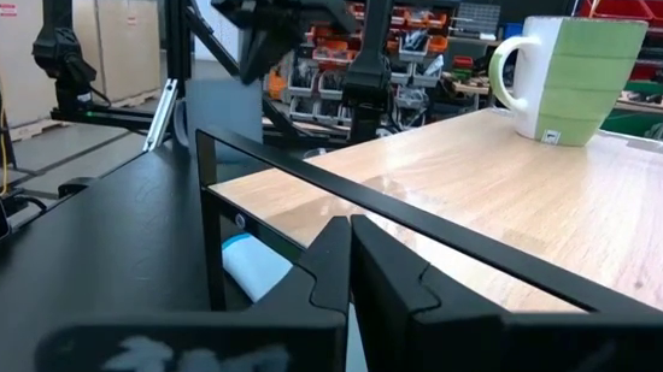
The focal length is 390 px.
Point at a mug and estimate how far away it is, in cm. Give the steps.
Pixel: (579, 52)
Edges: (561, 145), (569, 17)
Size in pixels = √((569 − 561)² + (145 − 17)²) = 128 px
Physical size ≈ 10.6 cm
Distance = focal length × physical size ÷ size in pixels = 390 × 10.6 ÷ 128 = 32.3 cm
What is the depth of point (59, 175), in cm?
243.8
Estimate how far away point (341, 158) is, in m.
0.278
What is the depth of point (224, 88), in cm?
50.2
